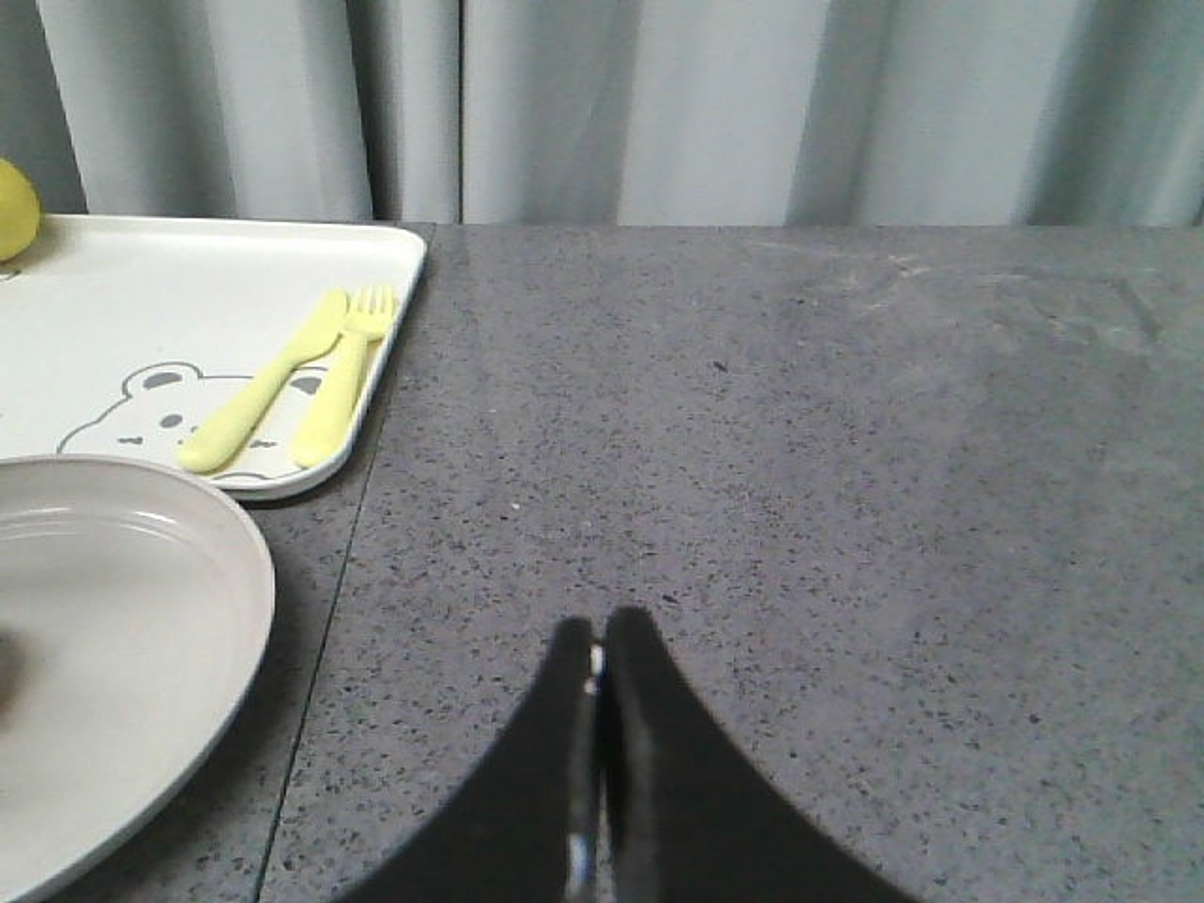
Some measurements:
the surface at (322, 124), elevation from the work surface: 6 centimeters.
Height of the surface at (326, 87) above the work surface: 9 centimeters.
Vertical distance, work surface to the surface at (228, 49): 11 centimeters.
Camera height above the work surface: 25 centimeters.
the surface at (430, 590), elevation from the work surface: 0 centimeters.
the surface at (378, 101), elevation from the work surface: 7 centimeters.
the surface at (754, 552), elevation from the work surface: 0 centimeters.
